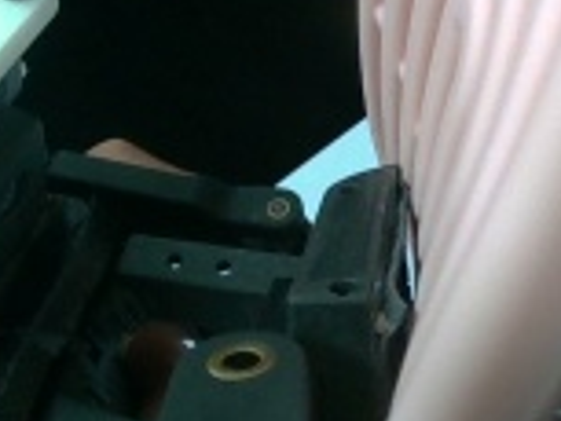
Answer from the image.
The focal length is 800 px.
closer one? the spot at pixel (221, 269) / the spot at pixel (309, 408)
The spot at pixel (309, 408).
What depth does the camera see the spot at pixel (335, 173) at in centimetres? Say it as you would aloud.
Forty-four centimetres.
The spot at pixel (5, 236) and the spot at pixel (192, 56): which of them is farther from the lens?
The spot at pixel (192, 56).
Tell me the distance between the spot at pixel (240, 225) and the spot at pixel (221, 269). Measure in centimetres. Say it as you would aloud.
One centimetre.
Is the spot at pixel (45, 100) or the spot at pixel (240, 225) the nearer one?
The spot at pixel (240, 225).
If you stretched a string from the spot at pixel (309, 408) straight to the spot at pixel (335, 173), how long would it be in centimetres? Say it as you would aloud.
Thirty-eight centimetres.
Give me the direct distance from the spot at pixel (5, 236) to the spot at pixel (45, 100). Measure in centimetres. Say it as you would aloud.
Ninety-three centimetres.
